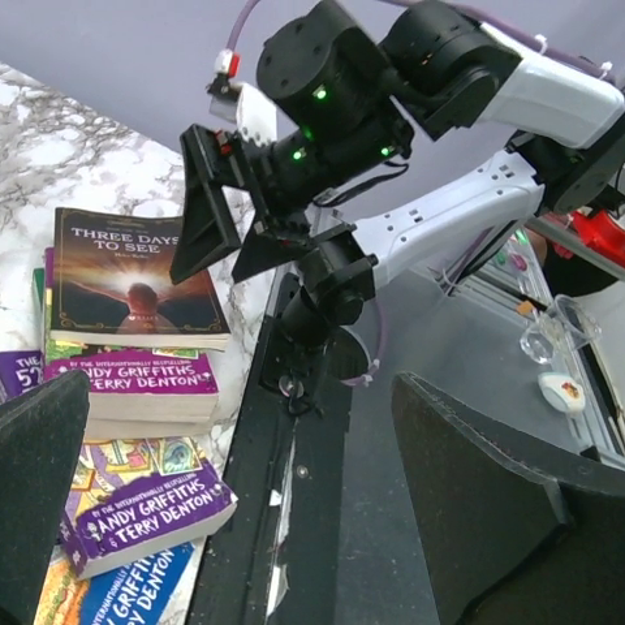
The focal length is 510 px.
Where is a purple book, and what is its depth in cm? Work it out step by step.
Pixel: (146, 498)
Edges: (120, 440), (159, 549)
Apparent size = sqrt((159 - 120)^2 + (549 - 440)^2) = 116 px
Physical size ≈ 9.0 cm
Distance from the camera = focal length * physical size / apparent size = 510 * 9.0 / 116 = 39.6 cm
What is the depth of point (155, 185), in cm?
70.4
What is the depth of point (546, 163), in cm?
51.1
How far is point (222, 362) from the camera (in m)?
0.557
